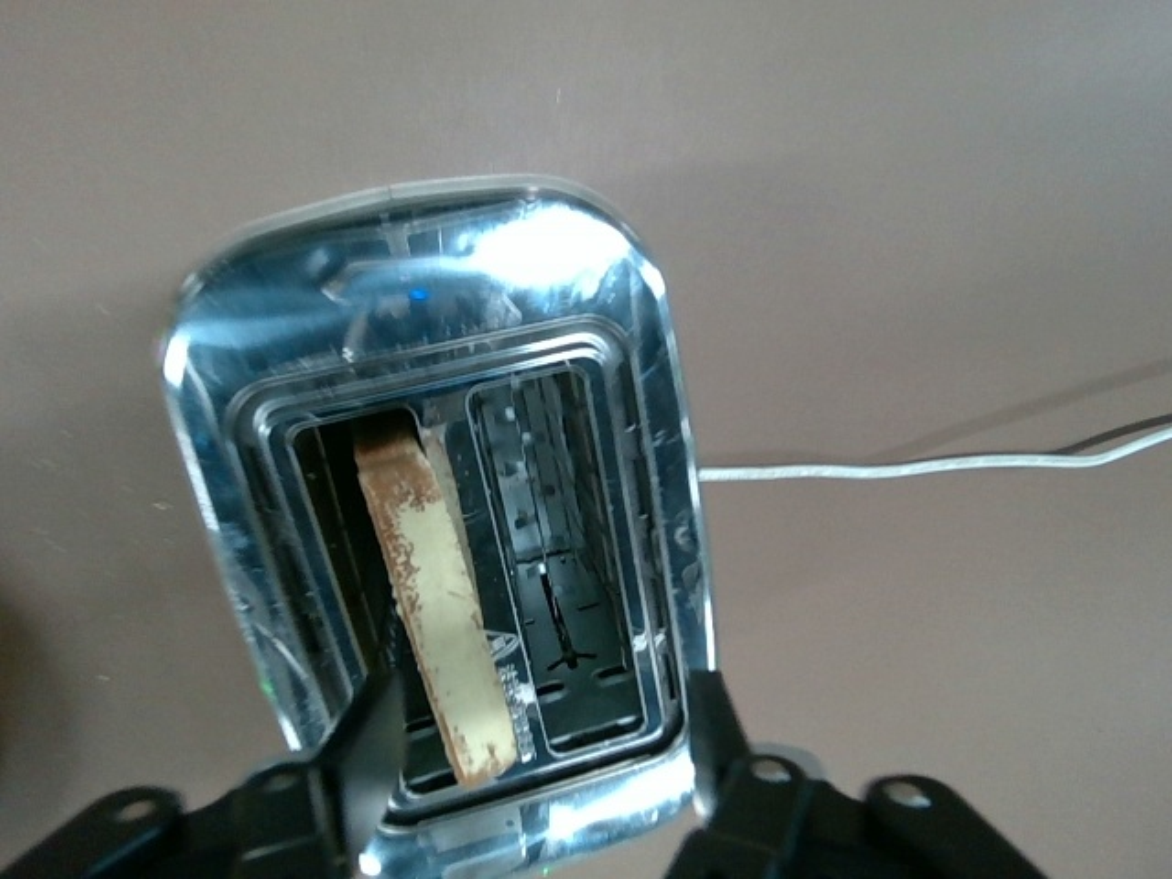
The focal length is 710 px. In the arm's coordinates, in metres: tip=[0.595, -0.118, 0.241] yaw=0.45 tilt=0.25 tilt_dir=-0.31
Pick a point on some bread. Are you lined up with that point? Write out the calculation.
Bread: at (434, 607)
Where the gripper would land: (513, 561)
Offset right in the image ≈ -0.026 m
Offset up in the image ≈ -0.003 m
Image right, in the arm's axes = (cos(yaw), sin(yaw)) = (cos(0.45), sin(0.45)) = (0.900, 0.435)
Image up, in the arm's axes = (-sin(yaw), cos(yaw)) = (-0.435, 0.900)
Move = offset right * image right + offset up * image up = -0.026 * (0.900, 0.435) + (-0.003) * (-0.435, 0.900) = (-0.022, -0.014) m
New position = tip + move = (0.595, -0.118) + (-0.022, -0.014) = (0.573, -0.132) m
Distance to move = sqrt((-0.022)^2 + (-0.014)^2) = 0.026 m
Lined up (within 0.02 m)? 0.026 >= 0.02, so no
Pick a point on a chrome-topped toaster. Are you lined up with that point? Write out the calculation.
Chrome-topped toaster: at (423, 275)
Where the gripper would land: (513, 561)
Offset right in the image ≈ -0.022 m
Offset up in the image ≈ 0.093 m
Image right, in the arm's axes = (cos(yaw), sin(yaw)) = (cos(0.45), sin(0.45)) = (0.900, 0.435)
Image up, in the arm's axes = (-sin(yaw), cos(yaw)) = (-0.435, 0.900)
Move = offset right * image right + offset up * image up = -0.022 * (0.900, 0.435) + 0.093 * (-0.435, 0.900) = (-0.060, 0.074) m
New position = tip + move = (0.595, -0.118) + (-0.060, 0.074) = (0.535, -0.044) m
Distance to move = sqrt((-0.060)^2 + 0.074^2) = 0.095 m
Lined up (within 0.02 m)? 0.095 >= 0.02, so no
